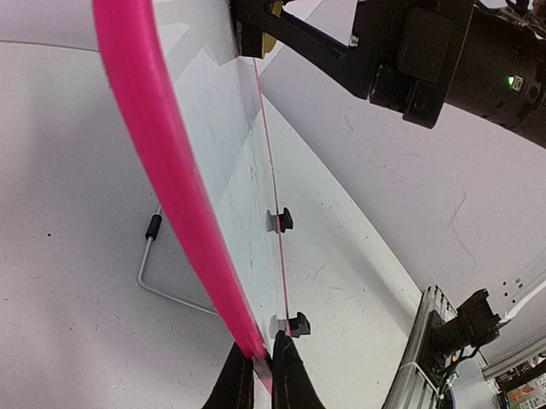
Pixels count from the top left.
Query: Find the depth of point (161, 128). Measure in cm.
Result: 3.7 cm
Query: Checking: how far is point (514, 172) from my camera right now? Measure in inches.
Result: 18.6 in
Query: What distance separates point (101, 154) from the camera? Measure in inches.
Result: 11.4 in
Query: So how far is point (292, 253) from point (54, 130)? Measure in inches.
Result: 13.3 in
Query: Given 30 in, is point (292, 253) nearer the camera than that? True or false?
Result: true
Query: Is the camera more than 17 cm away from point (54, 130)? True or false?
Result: true
